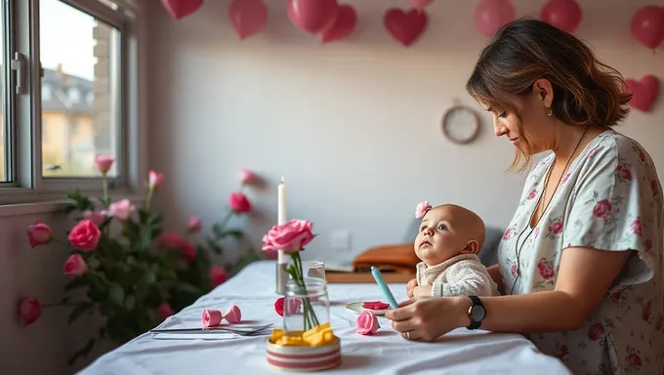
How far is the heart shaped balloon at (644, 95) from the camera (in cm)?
348.0
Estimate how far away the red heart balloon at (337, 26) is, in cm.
348.4
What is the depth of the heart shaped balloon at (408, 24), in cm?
347.9
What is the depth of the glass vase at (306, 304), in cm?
106.1
